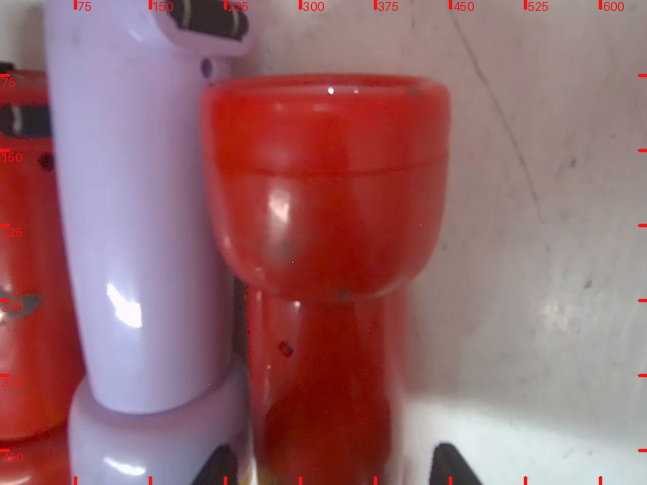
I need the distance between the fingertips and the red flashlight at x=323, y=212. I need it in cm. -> 6.1 cm from the fingertips.
